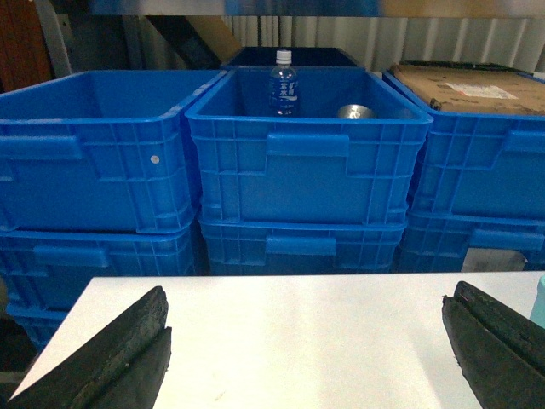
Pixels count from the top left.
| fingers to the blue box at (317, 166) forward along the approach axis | 34.6 cm |
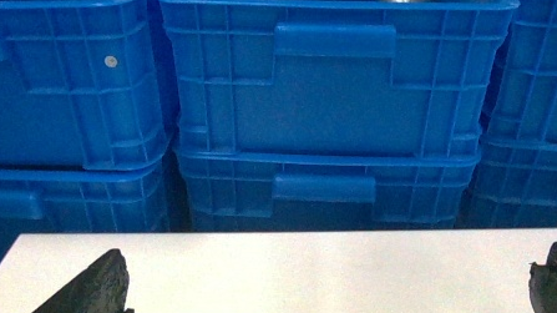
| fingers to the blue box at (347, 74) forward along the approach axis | 34.5 cm |
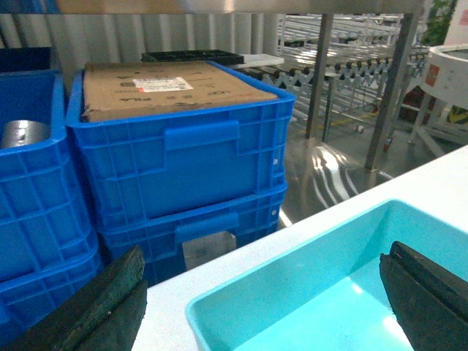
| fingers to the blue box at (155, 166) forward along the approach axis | 28.2 cm |
